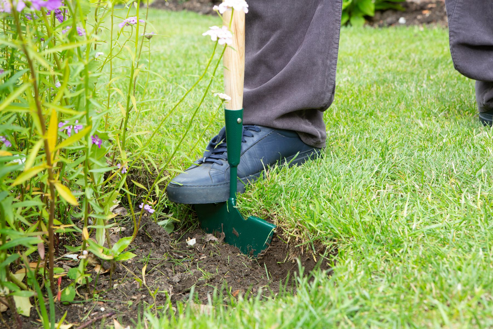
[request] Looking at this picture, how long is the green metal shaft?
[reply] 0.157m.
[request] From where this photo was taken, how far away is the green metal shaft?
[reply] 1.000m.
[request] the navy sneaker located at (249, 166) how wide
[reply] 0.119m.
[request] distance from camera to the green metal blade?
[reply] 1.017m.
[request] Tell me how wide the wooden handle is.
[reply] 0.033m.
